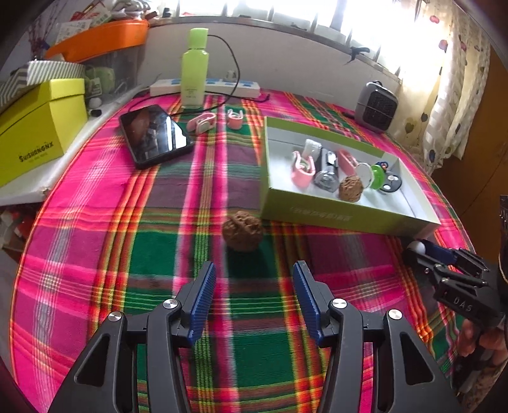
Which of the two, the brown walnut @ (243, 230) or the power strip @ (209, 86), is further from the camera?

The power strip.

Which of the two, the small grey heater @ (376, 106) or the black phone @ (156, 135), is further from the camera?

The small grey heater.

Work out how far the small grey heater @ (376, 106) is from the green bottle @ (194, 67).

44.3cm.

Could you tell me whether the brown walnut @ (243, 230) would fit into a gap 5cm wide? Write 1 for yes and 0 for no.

1

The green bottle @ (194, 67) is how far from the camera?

24.6cm.

